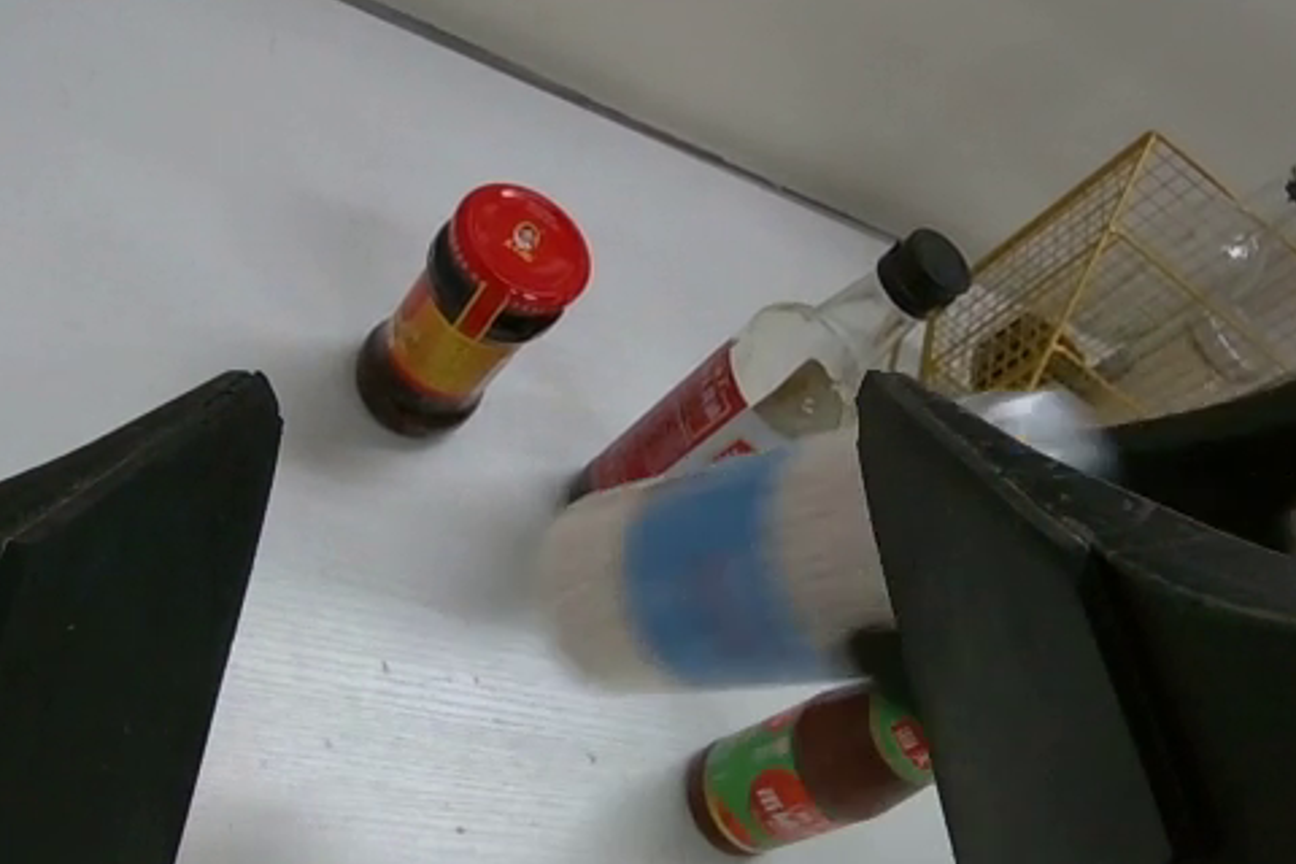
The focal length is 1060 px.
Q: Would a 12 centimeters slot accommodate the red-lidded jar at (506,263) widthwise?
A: Yep
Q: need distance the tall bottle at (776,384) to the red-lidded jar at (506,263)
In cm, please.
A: 12.4 centimeters
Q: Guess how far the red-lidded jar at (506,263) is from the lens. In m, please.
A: 0.447 meters
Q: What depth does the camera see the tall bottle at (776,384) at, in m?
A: 0.444 meters
